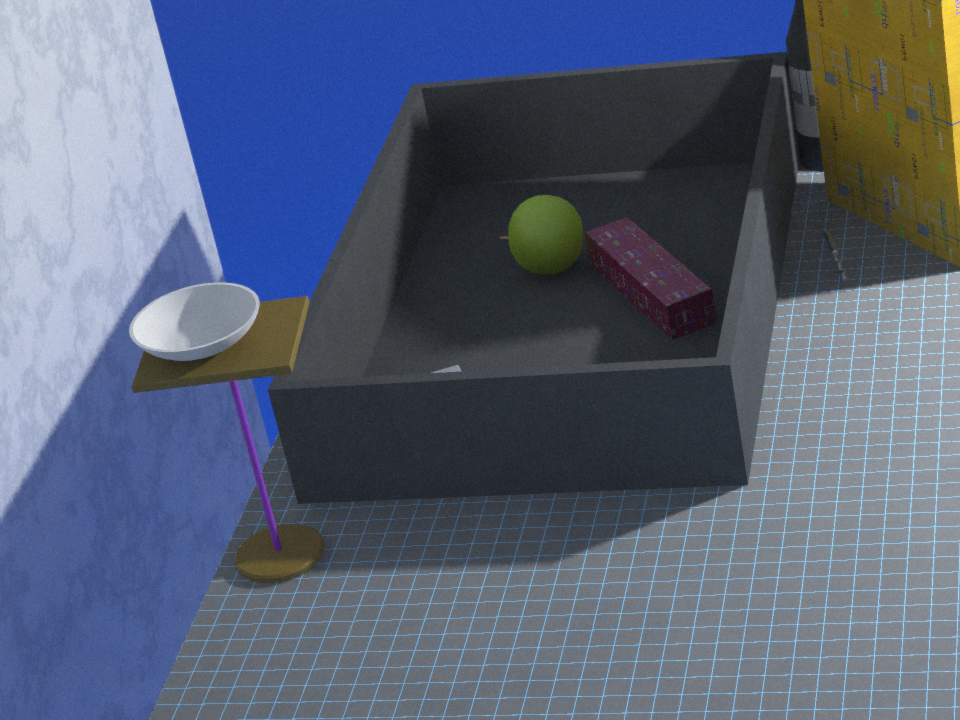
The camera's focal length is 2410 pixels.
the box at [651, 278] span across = 0.2 ft
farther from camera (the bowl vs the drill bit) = The drill bit
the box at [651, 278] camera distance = 7.5 ft
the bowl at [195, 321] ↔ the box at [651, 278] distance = 1.6 ft
